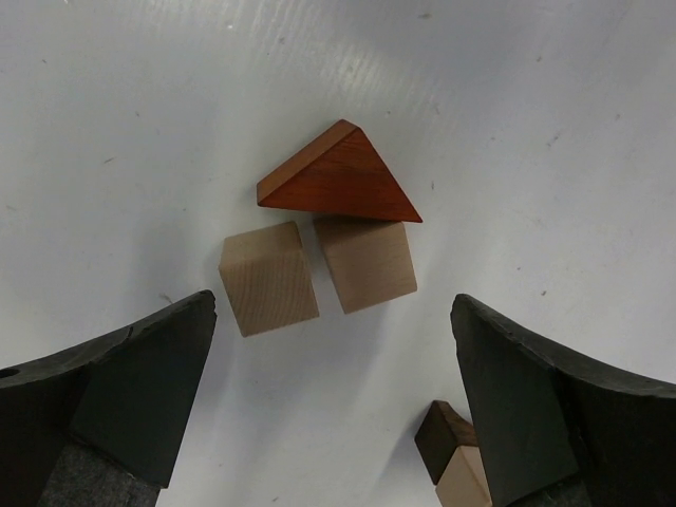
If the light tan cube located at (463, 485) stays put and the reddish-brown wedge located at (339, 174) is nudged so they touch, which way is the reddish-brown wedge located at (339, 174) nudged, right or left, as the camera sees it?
right

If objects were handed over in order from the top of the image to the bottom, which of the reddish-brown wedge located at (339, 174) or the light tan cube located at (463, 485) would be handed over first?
the reddish-brown wedge

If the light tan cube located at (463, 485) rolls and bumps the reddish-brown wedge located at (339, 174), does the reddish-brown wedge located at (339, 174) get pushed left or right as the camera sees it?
left

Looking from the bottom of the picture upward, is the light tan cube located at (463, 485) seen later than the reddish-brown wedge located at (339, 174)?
no

